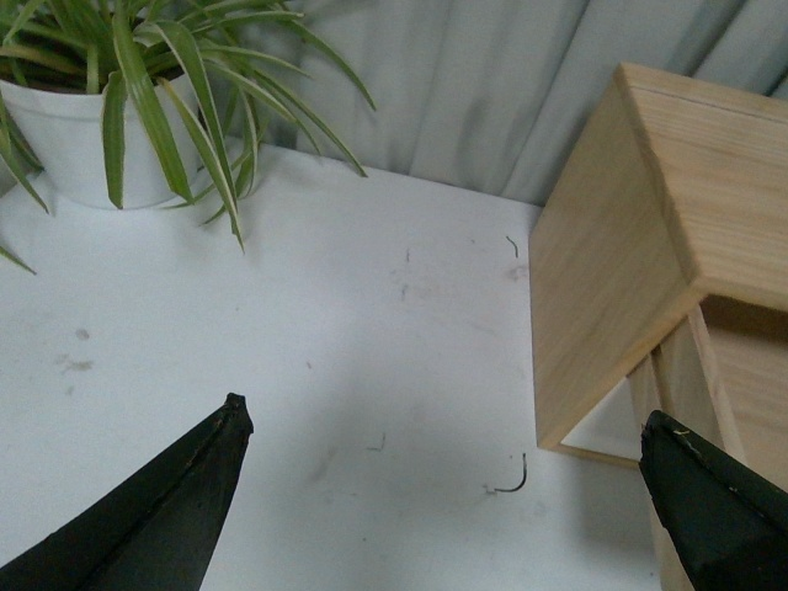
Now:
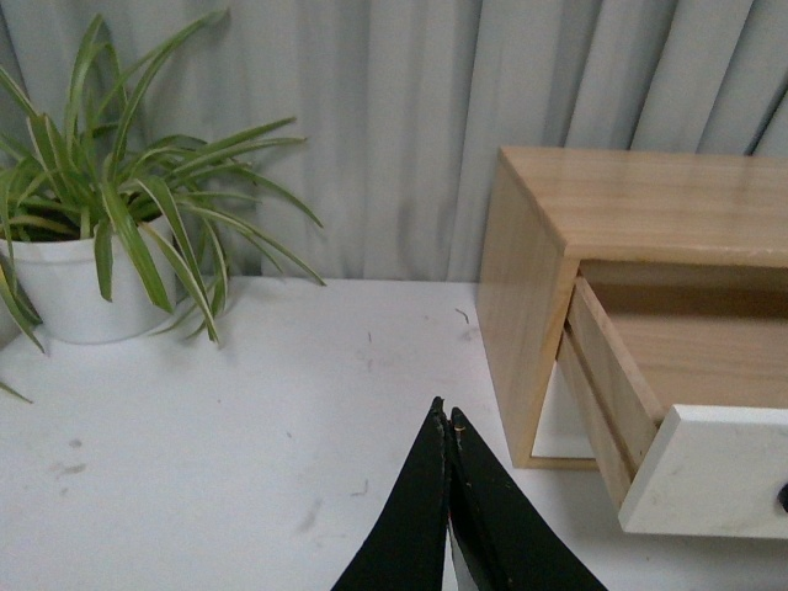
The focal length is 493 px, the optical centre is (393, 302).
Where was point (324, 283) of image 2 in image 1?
[365, 174]
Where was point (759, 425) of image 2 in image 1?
out of view
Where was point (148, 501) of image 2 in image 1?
[156, 418]
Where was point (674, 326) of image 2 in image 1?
[769, 359]
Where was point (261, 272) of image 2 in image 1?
[296, 146]
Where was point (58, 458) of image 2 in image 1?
[63, 349]
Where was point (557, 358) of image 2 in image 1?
[628, 376]
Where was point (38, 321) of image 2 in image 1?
[40, 167]
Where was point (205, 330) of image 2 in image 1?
[226, 215]
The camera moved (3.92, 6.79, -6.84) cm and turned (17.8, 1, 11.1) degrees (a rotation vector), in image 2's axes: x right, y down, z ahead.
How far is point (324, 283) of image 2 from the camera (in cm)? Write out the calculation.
Match in image 1: (365, 174)
Lens distortion: small
Without the rotation = (365, 174) rotated by (-17.8, -1, -11.1) degrees = (348, 337)
Parallax in y = 337 - 283 = 54 px
Pixels from centre = 337 - 302 = 35 px
Depth = (focal length * move down - pixels from centre * move ahead) / parallax = (493 * 6.79 - 35 * (-6.84)) / 54 = (3347.47 - (-239.4)) / 54 = 3586.87 / 54 = 66.4 cm
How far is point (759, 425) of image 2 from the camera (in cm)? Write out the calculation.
Match in image 1: out of view, so can't triangulate
Estimated depth: about 19.3 cm
